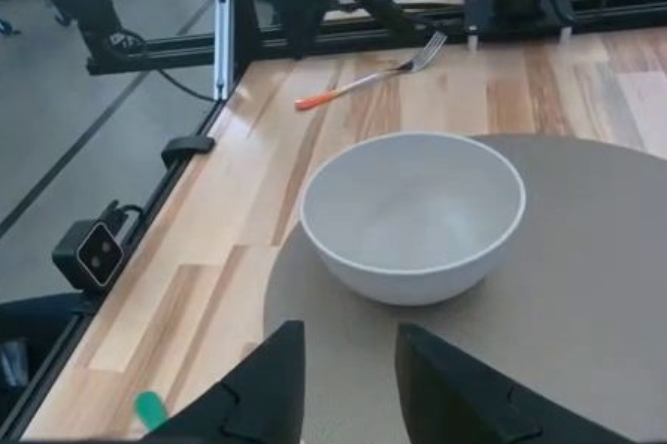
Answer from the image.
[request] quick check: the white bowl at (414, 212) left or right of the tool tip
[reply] Right.
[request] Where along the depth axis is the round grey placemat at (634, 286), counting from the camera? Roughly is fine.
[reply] Approx. 33 centimeters.
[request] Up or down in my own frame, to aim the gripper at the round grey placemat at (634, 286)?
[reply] Down.
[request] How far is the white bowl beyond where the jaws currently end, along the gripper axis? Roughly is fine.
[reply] Approx. 31 centimeters.
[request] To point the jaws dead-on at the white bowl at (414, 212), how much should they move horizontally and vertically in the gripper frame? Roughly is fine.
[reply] Right 8 centimeters, down 5 centimeters.
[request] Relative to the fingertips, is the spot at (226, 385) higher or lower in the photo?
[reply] Lower.
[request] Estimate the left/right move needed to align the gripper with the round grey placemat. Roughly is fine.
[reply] Right 21 centimeters.
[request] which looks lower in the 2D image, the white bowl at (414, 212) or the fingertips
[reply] The fingertips.
